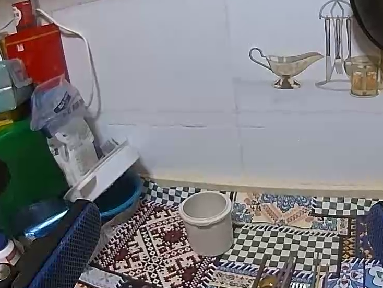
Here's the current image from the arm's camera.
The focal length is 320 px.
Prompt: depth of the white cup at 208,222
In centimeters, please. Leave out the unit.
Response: 50.7

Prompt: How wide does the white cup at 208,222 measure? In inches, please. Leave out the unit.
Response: 3.2

